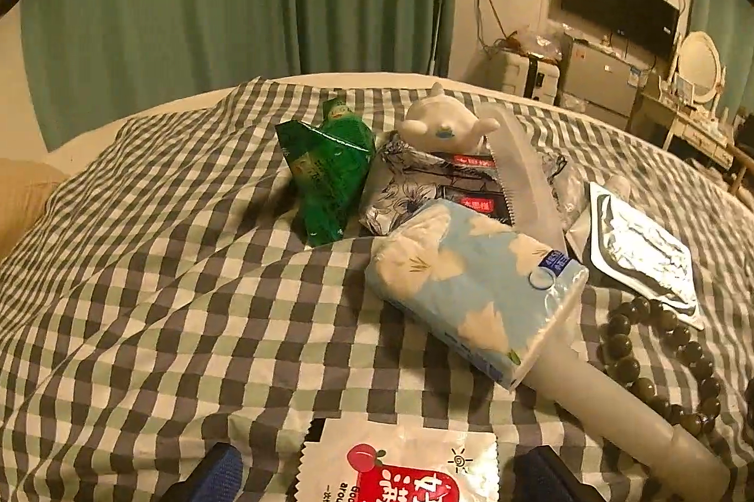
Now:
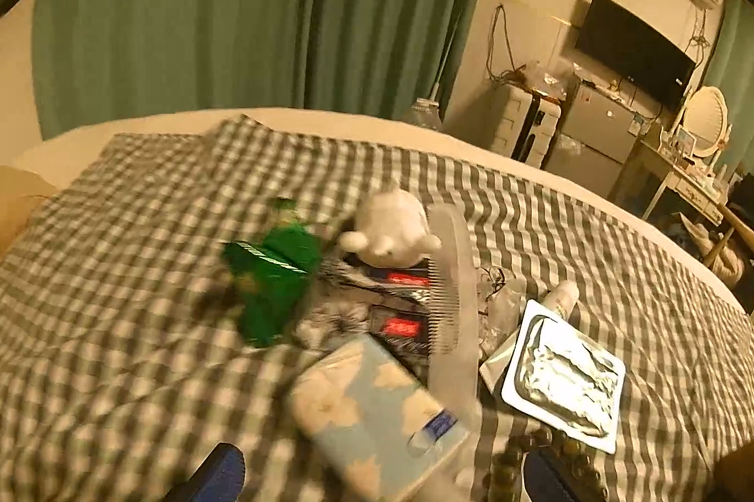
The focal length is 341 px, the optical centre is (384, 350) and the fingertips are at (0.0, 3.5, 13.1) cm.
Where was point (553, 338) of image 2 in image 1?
[623, 212]
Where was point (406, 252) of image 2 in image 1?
[467, 134]
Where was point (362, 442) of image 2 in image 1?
[472, 292]
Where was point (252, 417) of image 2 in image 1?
[322, 308]
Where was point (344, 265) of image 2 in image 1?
[408, 146]
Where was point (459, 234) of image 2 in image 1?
[512, 124]
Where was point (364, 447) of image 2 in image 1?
[475, 297]
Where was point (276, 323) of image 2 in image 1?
[338, 217]
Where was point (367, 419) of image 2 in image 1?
[472, 267]
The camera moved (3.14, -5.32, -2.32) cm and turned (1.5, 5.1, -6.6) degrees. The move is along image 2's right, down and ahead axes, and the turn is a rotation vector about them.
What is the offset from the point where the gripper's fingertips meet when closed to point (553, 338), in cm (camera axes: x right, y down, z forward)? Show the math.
In image 1: (623, 212)
Lens distortion: too large to triangulate
Depth by eye ~ 19.1 cm
Right of the camera ~ 10.4 cm
Down from the camera ~ -0.8 cm
Offset = (right, down, depth) - fingertips = (10.4, -0.8, 19.1) - (0.0, 3.5, 13.1) = (10.4, -4.3, 6.0) cm
Between the fingers? no
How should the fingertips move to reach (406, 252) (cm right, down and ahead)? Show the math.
In image 1: (467, 134)
Lens distortion: too large to triangulate
Depth by eye ~ 18.5 cm
Right of the camera ~ 1.3 cm
Down from the camera ~ -5.5 cm
Offset = (right, down, depth) - fingertips = (1.3, -5.5, 18.5) - (0.0, 3.5, 13.1) = (1.3, -9.0, 5.4) cm
Between the fingers? no
